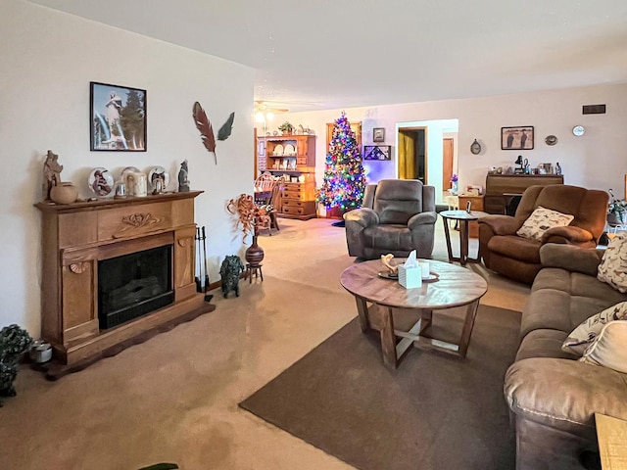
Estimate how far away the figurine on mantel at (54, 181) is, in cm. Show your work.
Endpoints: (51, 150), (51, 201)
True size ≈ 34.0 cm
Size in pixels = 201 - 150 = 51 px
Focal length ≈ 430 px
Depth = focal length * true size / size in pixels = 430 * 34.0 / 51 = 286.7 cm
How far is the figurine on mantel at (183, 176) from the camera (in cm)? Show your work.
Endpoints: (184, 160), (185, 192)
True size ≈ 28.6 cm
Size in pixels = sqrt((185 - 184)^2 + (192 - 160)^2) = 32 px
Depth = focal length * true size / size in pixels = 430 * 28.6 / 32 = 384.3 cm
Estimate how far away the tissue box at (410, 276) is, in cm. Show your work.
Endpoints: (410, 266), (410, 289)
True size ≈ 15.5 cm
Size in pixels = 289 - 266 = 23 px
Depth = focal length * true size / size in pixels = 430 * 15.5 / 23 = 289.8 cm
